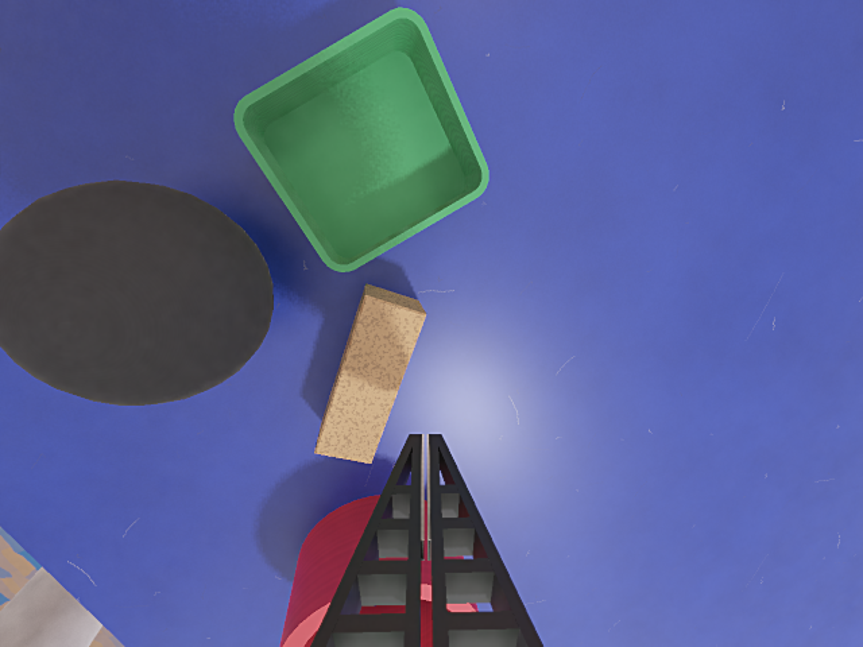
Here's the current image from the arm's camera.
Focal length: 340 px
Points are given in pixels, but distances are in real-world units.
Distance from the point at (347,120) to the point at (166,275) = 8.6 cm
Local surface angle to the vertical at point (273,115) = 2°
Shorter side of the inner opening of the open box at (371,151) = 5.5 cm
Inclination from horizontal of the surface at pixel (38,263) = 23°
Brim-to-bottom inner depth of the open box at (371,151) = 2.2 cm
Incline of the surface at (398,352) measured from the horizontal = 0°
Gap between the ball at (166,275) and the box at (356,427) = 2.9 cm
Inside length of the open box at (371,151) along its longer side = 6.2 cm
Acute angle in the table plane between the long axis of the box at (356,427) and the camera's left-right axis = 70°
